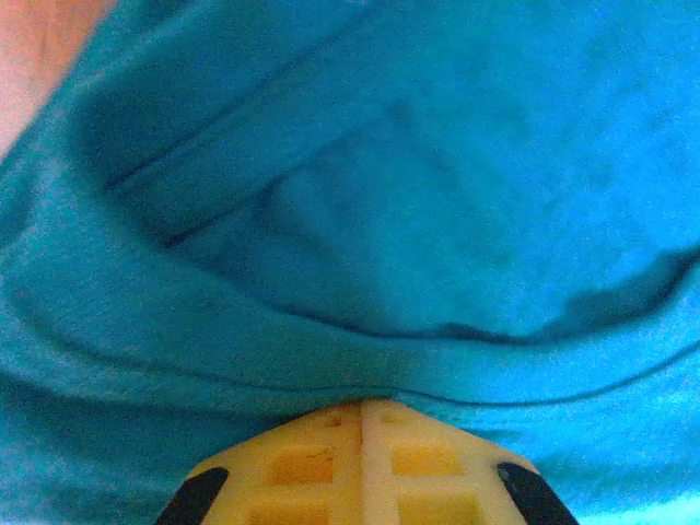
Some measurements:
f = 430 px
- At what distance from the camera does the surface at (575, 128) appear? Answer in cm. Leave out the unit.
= 8.9
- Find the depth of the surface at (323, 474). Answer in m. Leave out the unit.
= 0.070
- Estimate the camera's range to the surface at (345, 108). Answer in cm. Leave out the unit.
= 8.3
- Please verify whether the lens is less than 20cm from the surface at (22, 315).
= yes
